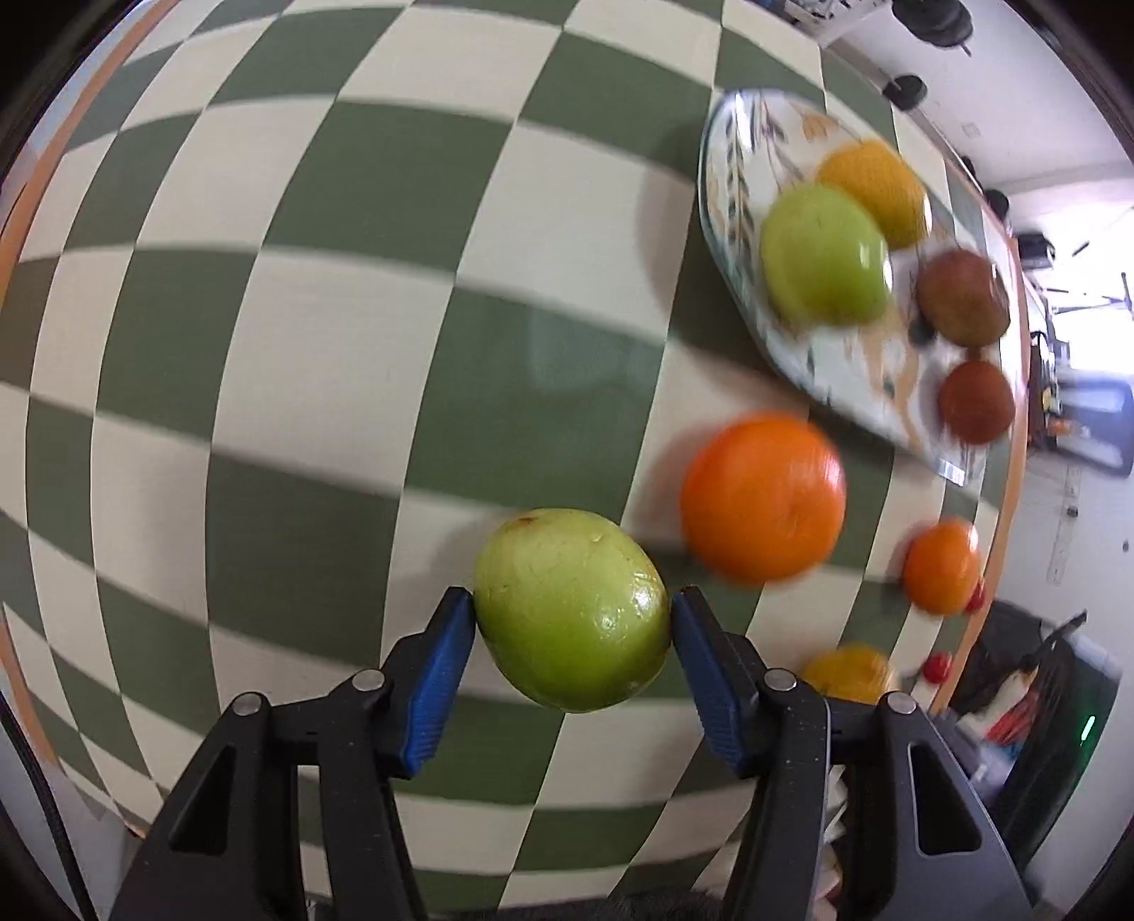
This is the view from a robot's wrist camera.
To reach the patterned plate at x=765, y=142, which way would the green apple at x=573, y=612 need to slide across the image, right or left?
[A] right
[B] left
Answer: A
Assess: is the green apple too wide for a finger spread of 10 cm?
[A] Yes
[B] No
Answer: B
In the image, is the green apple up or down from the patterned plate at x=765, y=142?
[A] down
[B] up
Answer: A
